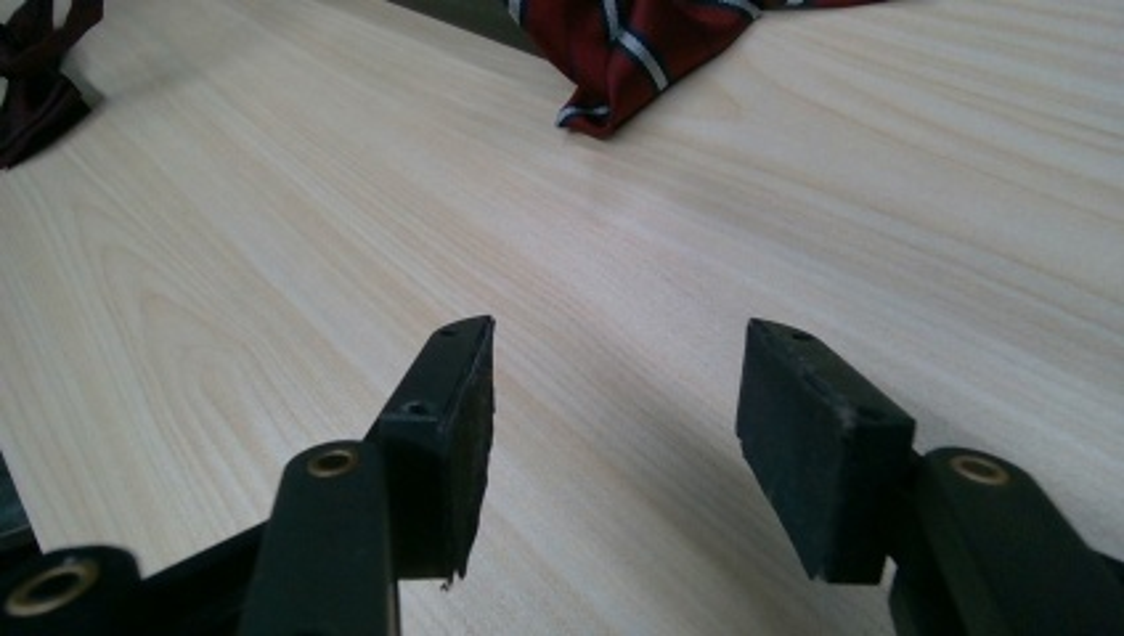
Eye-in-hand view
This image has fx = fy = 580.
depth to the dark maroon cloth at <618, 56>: 6.7 in
